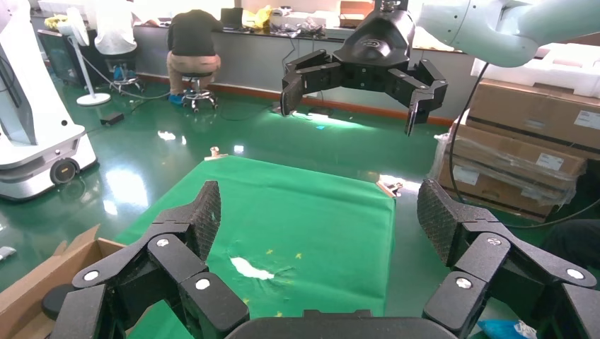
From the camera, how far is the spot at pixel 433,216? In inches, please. Maybe 5.5 in.
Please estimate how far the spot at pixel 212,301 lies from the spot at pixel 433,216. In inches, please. 4.1 in or so.
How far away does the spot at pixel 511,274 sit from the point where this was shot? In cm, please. It's roughly 9.8 cm from the lens.
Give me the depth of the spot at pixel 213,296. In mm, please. 82 mm.
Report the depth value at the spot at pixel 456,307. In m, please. The camera is 0.076 m from the spot at pixel 456,307.
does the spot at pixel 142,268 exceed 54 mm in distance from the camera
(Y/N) Y
